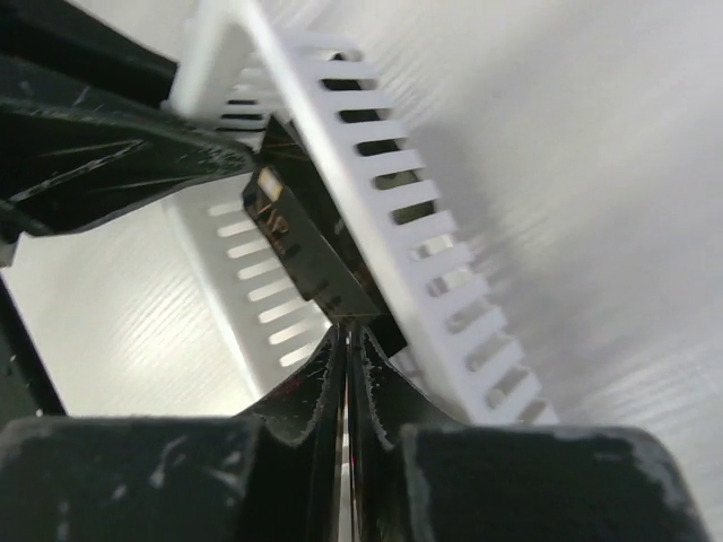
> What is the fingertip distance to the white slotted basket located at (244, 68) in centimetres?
about 9.0 centimeters
